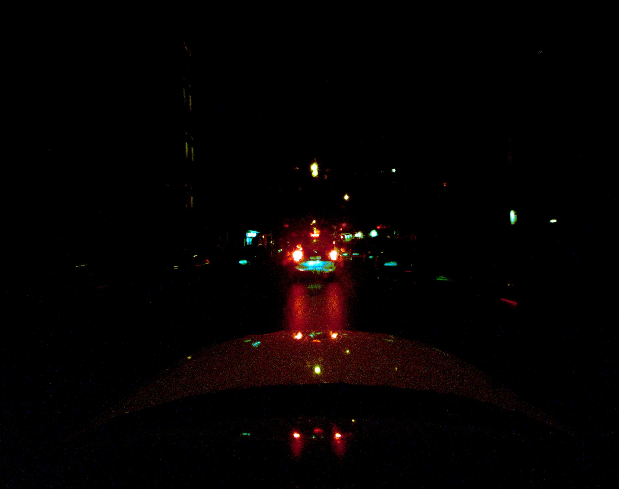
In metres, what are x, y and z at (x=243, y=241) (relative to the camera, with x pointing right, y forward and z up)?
(-7.70, 25.28, 0.16)

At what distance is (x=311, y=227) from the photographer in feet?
33.0

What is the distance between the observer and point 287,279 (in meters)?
9.92

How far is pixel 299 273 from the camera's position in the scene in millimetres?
9949

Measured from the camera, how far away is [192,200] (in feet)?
53.4

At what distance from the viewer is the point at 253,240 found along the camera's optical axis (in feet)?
98.6

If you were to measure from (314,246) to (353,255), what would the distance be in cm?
466

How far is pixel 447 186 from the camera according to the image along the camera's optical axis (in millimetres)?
20455

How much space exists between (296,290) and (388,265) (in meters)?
3.15

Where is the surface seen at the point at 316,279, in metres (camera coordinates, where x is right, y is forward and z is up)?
(0.09, 9.77, -1.52)

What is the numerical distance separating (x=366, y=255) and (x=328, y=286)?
370 cm

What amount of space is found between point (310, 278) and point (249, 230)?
54.8 feet

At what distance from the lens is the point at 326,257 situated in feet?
32.7

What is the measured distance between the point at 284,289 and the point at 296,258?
2.41m

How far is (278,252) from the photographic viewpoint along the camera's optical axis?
95.8 feet

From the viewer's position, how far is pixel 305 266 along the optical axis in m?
9.93

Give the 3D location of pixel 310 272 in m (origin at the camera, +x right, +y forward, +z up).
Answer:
(-0.13, 9.86, -1.22)
